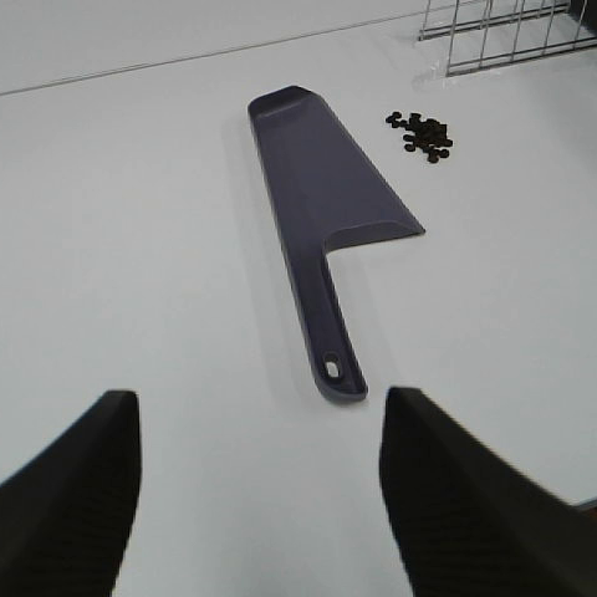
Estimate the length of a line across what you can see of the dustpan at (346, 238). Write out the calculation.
Real size ~ 11.4 cm
Endpoints: (284, 254), (416, 221)
Size in pixels = sqrt((416 - 284)**2 + (254 - 221)**2) = 136 px
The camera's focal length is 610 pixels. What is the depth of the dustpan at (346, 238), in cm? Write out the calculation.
Depth = focal length * real size / size in pixels = 610 * 11.4 / 136 = 51.1 cm
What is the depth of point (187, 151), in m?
0.596
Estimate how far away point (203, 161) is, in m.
0.584
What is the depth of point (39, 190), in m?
0.568
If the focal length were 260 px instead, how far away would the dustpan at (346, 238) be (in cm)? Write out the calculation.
Depth = focal length * real size / size in pixels = 260 * 11.4 / 136 = 21.8 cm
